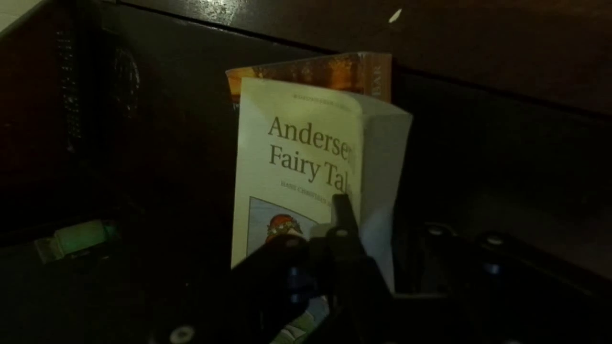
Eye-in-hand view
What depth does the camera see the spot at (465, 32) at? Reply in plain English.

About 0.18 metres from the camera.

How far back from the lens is the white book near (301, 165)? Reply in plain English.

The camera is 0.20 metres from the white book near (301, 165).

Which object lies further away from the lens, the spot at (309, 13) or the spot at (443, 80)? Reply in plain English.

the spot at (309, 13)

What's the depth of the spot at (287, 54) in this frame? Reply in plain English.

Estimated at 0.25 metres.

distance camera the spot at (67, 95)
Reply in plain English.

That's 0.45 metres.

depth of the spot at (517, 80)
Reply in plain English.

0.17 metres, roughly.

Is the separation between the spot at (539, 136) and the camera under 0.12 metres?

nope

